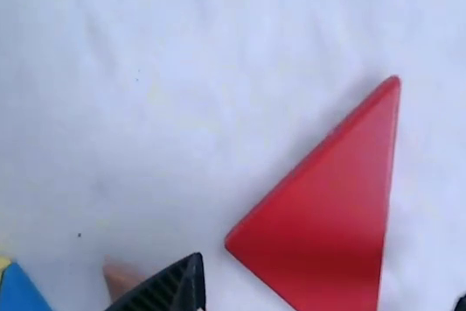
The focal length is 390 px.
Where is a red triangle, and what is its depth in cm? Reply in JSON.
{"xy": [312, 237], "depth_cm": 11.5}
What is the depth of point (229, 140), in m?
0.118
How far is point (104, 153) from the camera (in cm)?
12.2
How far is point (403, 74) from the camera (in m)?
0.108
